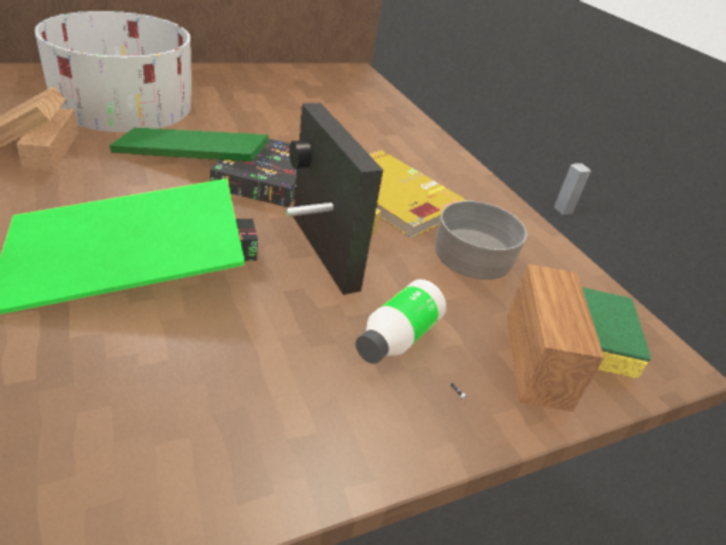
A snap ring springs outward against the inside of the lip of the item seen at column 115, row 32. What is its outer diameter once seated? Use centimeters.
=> 20.8 cm
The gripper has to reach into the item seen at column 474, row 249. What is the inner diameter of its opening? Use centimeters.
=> 10.3 cm
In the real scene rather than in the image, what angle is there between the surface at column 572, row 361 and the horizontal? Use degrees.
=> 90 deg
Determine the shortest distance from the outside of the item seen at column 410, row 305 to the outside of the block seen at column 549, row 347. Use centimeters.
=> 7.6 cm
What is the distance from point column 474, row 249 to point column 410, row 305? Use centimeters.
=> 14.5 cm
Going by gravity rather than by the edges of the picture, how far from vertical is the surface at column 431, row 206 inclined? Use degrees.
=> 90 deg
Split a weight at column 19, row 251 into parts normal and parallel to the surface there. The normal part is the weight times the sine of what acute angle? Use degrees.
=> 80 deg
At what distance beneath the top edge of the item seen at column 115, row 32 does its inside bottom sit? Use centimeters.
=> 10.7 cm
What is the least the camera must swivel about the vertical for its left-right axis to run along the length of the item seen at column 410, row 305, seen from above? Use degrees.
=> 52 deg
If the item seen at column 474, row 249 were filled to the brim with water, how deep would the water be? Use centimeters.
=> 4.2 cm
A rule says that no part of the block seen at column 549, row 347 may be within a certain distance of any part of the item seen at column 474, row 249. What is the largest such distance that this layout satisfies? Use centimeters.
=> 6.1 cm
